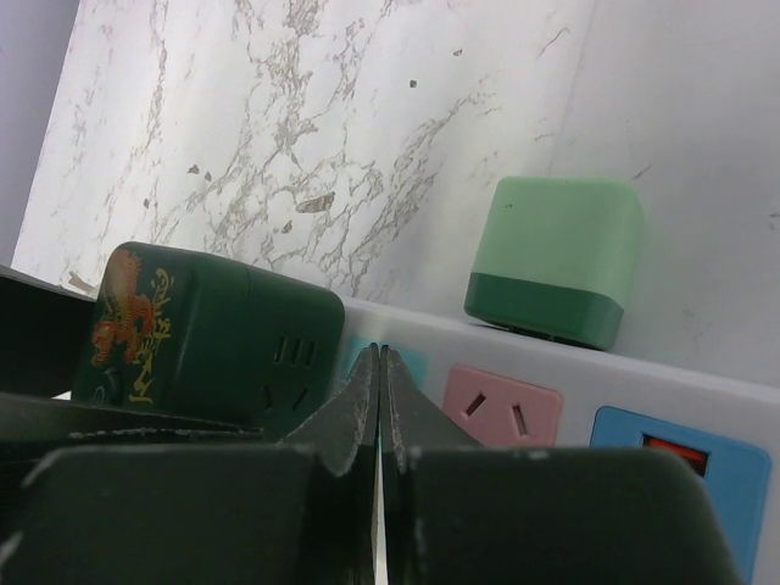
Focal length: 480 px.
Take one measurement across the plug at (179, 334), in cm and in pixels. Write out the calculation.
True span ≈ 7.4 cm
Endpoints: (93, 318), (334, 364)
Span in pixels = √((334 − 93)² + (364 − 318)²) = 245 px
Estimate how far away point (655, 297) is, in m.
0.137
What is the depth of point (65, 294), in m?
0.142
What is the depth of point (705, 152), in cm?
13.5
